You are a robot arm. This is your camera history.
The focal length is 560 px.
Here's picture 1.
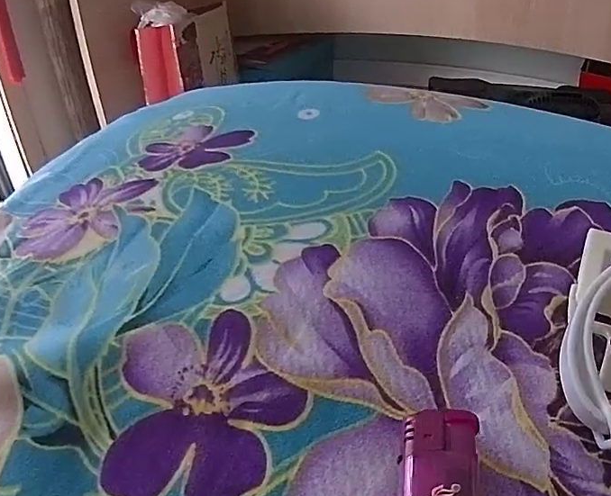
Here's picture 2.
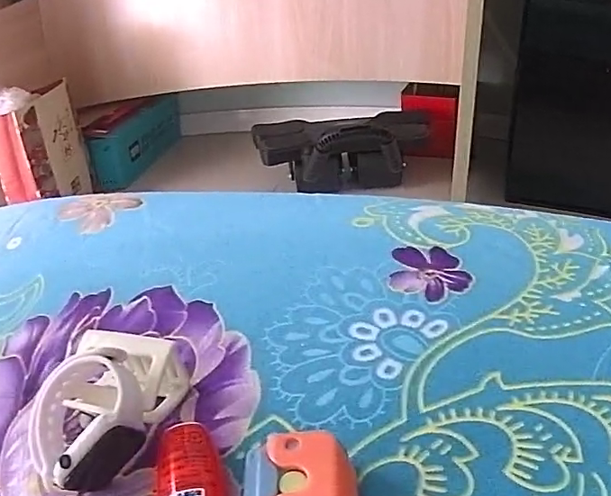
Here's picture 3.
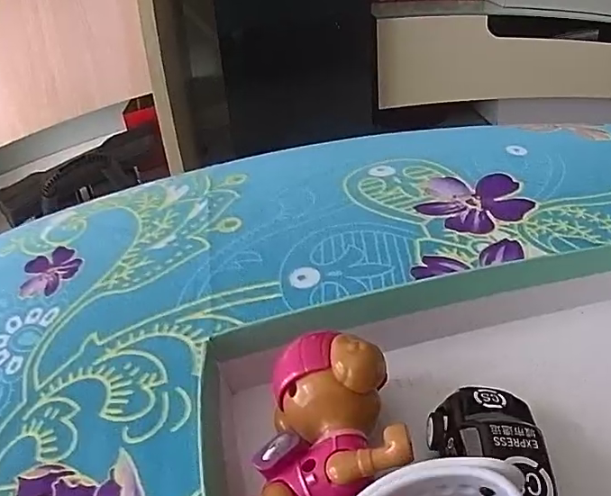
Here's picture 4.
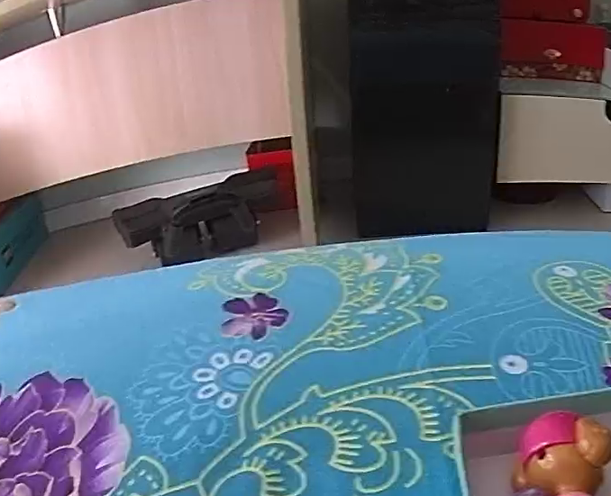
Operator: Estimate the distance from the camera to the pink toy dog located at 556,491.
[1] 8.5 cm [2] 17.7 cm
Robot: 2
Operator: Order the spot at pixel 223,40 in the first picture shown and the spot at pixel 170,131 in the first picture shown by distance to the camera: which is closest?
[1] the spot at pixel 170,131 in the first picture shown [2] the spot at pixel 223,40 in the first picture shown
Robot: 1
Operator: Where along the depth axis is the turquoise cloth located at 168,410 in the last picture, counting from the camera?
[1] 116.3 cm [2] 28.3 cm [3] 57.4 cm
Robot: 2
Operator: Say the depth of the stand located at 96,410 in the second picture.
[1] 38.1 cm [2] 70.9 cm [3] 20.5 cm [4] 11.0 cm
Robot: 3
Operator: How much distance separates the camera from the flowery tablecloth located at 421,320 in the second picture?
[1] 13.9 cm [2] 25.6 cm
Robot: 2
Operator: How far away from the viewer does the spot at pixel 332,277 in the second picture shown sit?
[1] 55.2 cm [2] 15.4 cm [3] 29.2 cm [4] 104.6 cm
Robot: 3
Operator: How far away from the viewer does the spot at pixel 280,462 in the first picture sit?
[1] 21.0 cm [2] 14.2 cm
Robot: 2
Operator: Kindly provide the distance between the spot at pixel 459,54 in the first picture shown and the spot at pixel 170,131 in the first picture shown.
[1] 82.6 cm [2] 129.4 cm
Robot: 2
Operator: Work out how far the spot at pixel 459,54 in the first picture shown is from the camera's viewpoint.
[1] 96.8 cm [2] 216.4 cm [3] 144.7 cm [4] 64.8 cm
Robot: 3
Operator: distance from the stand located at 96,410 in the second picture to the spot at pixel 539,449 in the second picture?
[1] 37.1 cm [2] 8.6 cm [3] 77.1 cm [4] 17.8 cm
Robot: 4
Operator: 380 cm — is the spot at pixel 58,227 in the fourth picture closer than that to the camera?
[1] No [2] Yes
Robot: 2
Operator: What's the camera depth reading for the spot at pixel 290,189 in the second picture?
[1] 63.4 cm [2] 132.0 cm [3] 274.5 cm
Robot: 2
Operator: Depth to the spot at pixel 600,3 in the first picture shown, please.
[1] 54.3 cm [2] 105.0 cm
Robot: 2
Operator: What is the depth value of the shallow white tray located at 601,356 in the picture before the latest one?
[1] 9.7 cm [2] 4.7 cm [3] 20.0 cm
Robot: 3
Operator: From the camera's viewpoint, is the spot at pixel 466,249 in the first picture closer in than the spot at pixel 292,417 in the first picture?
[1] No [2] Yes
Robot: 1
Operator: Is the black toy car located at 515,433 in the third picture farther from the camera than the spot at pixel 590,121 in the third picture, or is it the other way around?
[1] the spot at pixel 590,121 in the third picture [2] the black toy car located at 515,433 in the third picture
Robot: 1
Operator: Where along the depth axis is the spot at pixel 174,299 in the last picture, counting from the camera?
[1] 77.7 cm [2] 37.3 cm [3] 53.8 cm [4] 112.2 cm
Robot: 2
